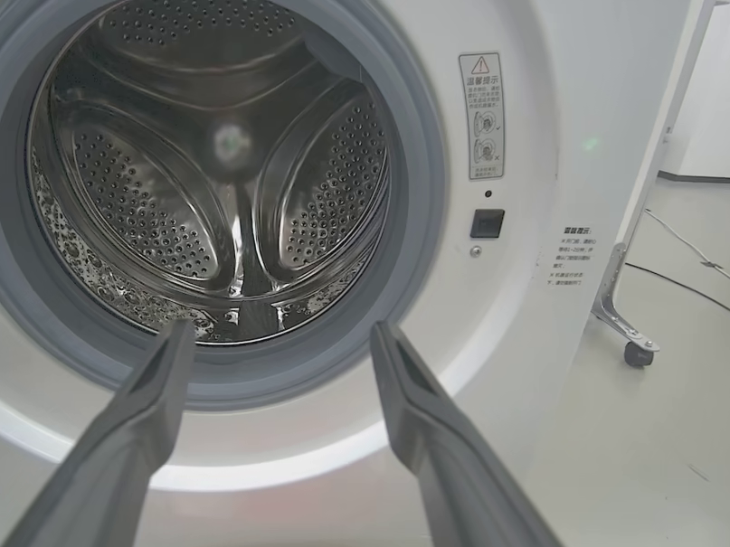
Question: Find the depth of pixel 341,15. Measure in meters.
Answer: 0.259 meters

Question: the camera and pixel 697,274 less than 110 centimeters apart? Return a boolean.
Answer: False

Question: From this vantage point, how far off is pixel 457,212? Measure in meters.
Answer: 0.328 meters

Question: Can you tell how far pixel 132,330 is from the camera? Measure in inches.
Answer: 12.9 inches

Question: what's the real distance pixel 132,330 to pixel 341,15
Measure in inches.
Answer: 10.6 inches

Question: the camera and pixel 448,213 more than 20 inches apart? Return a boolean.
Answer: False

